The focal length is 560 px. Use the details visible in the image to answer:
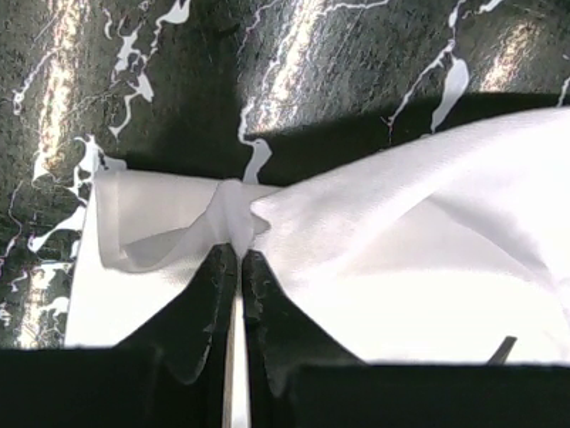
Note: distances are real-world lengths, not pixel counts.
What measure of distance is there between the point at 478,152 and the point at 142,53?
12.9 centimetres

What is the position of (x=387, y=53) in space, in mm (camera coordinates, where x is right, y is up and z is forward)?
(34, 53, 184)

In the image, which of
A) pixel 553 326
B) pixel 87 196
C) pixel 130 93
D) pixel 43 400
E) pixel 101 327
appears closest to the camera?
pixel 43 400

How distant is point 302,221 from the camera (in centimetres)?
22.2

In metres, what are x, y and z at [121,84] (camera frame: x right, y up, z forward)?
(-0.054, 0.043, 0.179)

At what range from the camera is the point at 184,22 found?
0.557 feet

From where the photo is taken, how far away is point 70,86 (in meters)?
0.177

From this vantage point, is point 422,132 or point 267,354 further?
point 422,132

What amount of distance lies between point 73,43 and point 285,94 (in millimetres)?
71

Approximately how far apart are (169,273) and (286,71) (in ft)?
0.317

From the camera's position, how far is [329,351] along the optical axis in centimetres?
8.5

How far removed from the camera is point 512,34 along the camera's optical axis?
0.185 m

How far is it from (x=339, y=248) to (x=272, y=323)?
0.469 feet

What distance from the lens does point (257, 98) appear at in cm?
18.7

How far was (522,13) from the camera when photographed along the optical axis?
182mm

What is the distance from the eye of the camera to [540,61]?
0.631ft

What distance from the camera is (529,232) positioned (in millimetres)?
248

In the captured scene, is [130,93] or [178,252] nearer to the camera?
[130,93]

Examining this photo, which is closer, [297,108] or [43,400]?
[43,400]

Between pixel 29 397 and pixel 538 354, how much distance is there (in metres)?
0.299

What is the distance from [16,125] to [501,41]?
0.546 feet

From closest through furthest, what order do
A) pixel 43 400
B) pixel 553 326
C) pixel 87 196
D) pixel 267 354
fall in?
pixel 43 400, pixel 267 354, pixel 87 196, pixel 553 326

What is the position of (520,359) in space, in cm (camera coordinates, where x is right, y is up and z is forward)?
(11.8, -7.2, 28.8)
